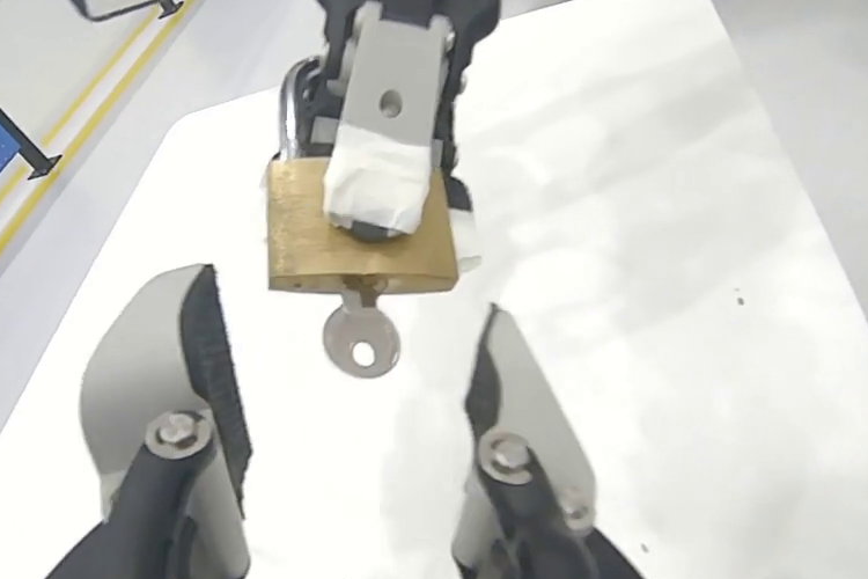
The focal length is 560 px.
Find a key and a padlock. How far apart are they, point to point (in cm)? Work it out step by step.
Key: at (359, 344), depth ≈ 14.1 cm
Padlock: at (306, 237), depth ≈ 12.8 cm
Difference across the image ≈ 2.8 cm
Depth difference = 14.1 - 12.8 = 1.3 cm
Straight-line distance = √(difference across the image² + depth difference²) = √(2.8² + 1.3²) = 3.1 cm
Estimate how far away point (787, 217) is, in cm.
30.9
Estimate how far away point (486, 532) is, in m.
0.09
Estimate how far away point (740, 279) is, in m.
0.30
